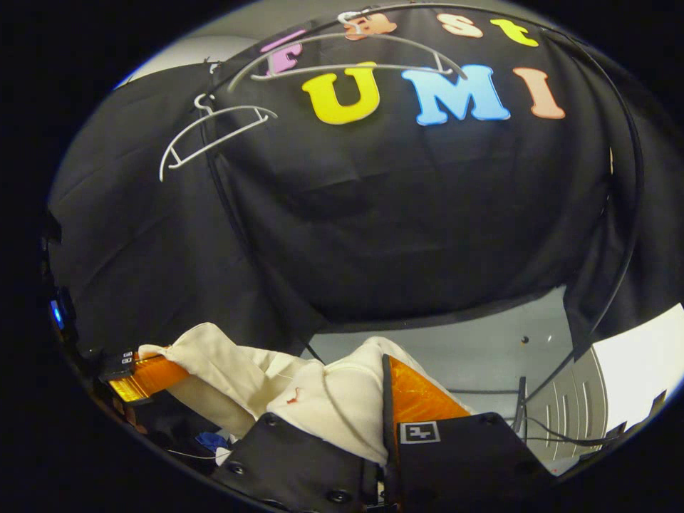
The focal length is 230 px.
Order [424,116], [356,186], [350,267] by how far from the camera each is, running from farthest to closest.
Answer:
[350,267]
[356,186]
[424,116]

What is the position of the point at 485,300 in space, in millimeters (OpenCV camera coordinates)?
(754, 266, 1015)

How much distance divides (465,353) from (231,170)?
1580mm

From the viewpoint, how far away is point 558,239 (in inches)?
27.79

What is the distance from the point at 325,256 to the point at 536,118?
1196 millimetres

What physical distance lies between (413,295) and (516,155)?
2.943ft

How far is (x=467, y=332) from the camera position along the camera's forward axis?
0.994m

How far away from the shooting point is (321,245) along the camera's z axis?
108.6 cm

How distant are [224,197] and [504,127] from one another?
4.312 feet

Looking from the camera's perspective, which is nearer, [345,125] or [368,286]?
[345,125]

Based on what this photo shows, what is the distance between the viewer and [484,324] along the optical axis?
977mm

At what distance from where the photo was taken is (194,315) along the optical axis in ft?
3.135

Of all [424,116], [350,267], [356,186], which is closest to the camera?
[424,116]

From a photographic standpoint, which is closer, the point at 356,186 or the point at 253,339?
the point at 356,186

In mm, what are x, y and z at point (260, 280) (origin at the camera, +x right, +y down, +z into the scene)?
(-473, 150, 1248)

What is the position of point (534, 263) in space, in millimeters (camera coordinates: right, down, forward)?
(931, 31, 821)

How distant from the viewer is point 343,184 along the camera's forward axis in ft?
2.949

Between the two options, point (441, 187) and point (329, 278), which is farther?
point (329, 278)

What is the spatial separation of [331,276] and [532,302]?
1132mm

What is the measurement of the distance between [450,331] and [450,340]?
60 millimetres

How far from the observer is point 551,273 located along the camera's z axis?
817mm

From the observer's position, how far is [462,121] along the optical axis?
609 mm

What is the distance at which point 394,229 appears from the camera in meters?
0.941
